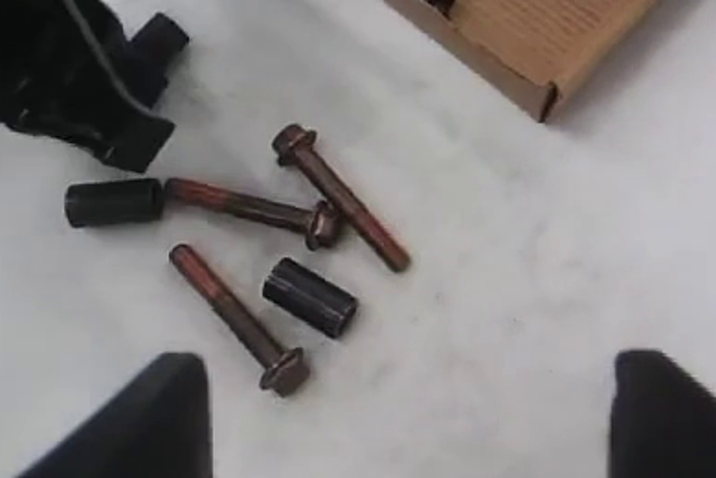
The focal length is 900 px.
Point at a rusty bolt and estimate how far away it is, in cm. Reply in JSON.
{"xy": [285, 370], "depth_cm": 33.4}
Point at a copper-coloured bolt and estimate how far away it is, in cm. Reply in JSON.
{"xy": [322, 225], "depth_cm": 35.2}
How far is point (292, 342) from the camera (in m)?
0.35
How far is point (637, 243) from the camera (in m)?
0.36
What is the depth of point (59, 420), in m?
0.34
